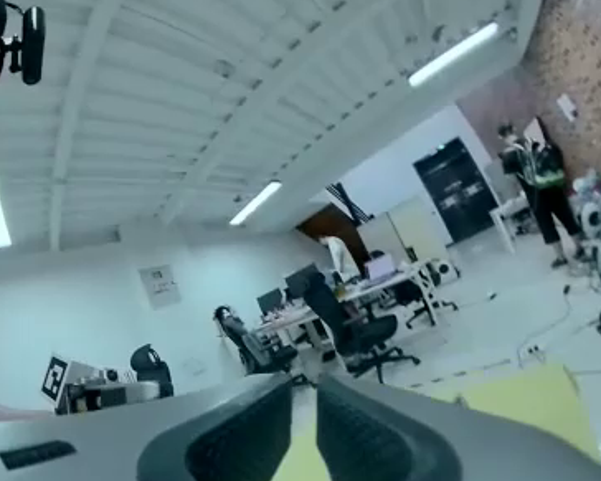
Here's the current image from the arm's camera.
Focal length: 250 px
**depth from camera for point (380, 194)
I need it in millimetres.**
Approximately 6774 millimetres.

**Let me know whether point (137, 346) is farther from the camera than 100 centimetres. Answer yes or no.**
yes

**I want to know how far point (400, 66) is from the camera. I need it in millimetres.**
The depth is 2679 millimetres.

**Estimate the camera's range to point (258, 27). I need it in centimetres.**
Maybe 160.6 centimetres.

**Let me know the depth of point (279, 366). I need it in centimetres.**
That's 239.5 centimetres.

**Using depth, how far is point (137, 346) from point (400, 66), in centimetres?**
It comes to 482.2 centimetres.

